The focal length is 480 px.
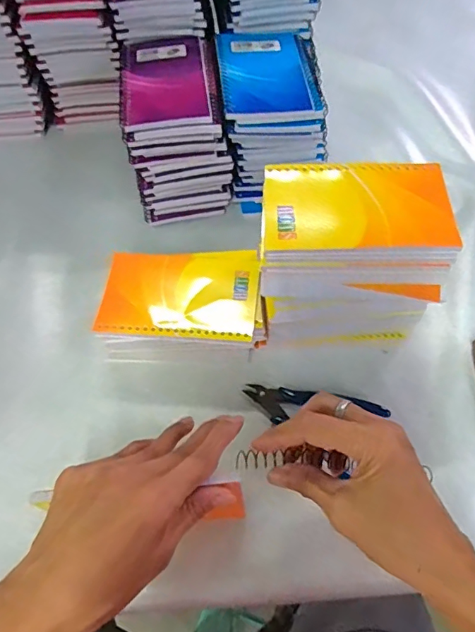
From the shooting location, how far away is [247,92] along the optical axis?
0.45 meters

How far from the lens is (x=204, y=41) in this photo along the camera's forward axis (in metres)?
0.50

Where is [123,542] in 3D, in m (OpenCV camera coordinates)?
(-0.058, 0.116, 0.257)

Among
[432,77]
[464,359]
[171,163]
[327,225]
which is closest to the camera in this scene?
[327,225]

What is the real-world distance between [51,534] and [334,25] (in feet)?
2.25

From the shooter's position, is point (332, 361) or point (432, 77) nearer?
point (332, 361)

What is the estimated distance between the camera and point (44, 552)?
265mm

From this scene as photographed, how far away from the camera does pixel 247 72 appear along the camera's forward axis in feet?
1.53

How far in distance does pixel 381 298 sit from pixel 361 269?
0.149 ft

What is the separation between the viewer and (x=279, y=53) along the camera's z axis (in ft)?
1.58

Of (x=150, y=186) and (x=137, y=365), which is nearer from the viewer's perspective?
(x=137, y=365)

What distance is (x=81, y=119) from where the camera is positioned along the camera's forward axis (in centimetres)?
60.7

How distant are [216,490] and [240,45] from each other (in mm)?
428

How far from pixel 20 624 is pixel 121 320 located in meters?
0.22

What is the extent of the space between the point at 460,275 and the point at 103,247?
1.191ft

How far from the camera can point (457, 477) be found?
36.5 cm

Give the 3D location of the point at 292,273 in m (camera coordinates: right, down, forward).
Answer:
(0.039, -0.030, 0.337)

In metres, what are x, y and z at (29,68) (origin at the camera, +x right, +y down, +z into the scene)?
(-0.234, -0.281, 0.545)

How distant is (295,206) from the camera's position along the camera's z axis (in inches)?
13.25

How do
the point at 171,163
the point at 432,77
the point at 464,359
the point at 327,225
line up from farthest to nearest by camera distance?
the point at 432,77, the point at 171,163, the point at 464,359, the point at 327,225

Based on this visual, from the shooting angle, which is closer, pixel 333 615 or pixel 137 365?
pixel 137 365

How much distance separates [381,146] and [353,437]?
1.328 feet

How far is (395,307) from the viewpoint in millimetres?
383
